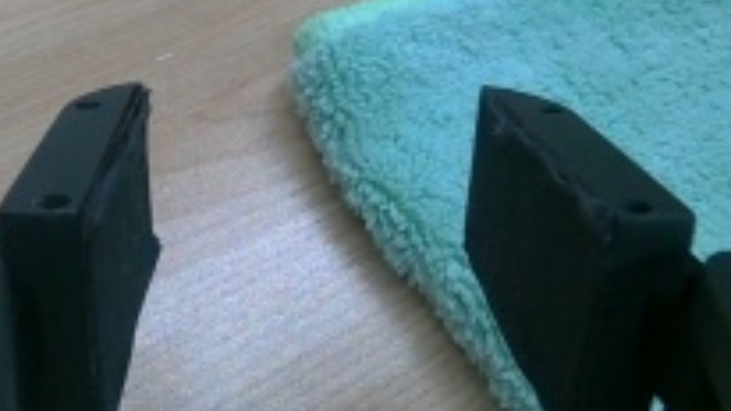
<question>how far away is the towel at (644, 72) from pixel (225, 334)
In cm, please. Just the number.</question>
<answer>11.9</answer>
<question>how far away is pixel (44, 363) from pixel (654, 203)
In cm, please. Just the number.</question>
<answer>6.2</answer>
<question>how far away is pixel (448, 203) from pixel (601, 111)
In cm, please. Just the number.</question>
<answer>5.0</answer>
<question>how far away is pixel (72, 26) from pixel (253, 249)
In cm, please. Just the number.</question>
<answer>7.0</answer>
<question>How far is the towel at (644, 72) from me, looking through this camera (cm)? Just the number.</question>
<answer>19.5</answer>
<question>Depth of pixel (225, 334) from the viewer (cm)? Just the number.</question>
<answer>15.1</answer>
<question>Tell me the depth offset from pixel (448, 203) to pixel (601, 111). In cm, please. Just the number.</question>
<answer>2.6</answer>
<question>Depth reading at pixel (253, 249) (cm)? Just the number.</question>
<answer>16.0</answer>
